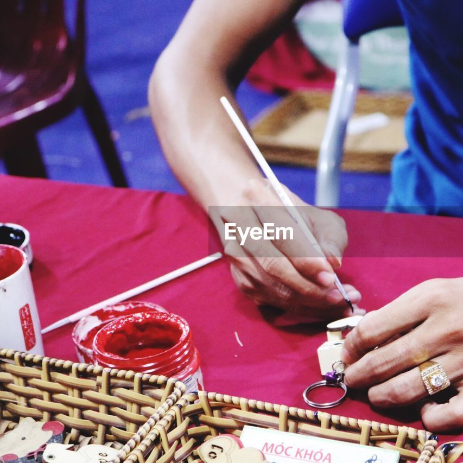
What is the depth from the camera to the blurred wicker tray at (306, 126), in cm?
343.8
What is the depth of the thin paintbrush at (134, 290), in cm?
132.7
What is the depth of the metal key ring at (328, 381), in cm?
123.0
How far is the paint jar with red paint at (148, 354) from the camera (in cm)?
123.2
